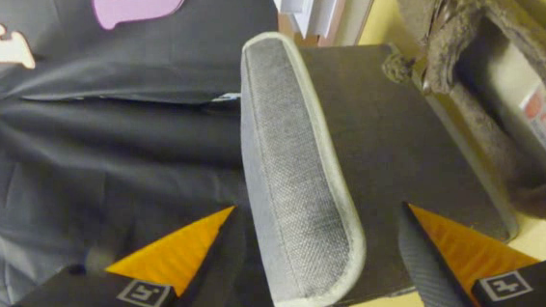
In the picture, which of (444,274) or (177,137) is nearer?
(444,274)

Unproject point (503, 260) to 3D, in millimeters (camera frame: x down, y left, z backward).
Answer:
(49, -76, -84)

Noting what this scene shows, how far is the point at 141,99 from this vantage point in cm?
112.0

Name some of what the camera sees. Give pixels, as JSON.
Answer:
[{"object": "storage box", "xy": [315, 164]}]

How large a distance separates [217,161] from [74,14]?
727 mm

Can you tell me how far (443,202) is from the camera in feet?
0.648

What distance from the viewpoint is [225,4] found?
0.837 m

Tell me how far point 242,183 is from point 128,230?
1.257ft

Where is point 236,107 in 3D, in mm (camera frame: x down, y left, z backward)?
(-179, 128, -1092)

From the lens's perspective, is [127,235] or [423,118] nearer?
[423,118]

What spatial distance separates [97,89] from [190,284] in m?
1.223

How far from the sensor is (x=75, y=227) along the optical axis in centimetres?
80.2

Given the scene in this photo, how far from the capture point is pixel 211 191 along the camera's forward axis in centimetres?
92.1

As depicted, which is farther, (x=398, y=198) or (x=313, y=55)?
(x=313, y=55)

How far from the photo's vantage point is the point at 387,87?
0.871 ft

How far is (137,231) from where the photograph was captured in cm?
83.5

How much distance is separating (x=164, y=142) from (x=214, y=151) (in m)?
0.172

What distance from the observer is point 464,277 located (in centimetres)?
8.2
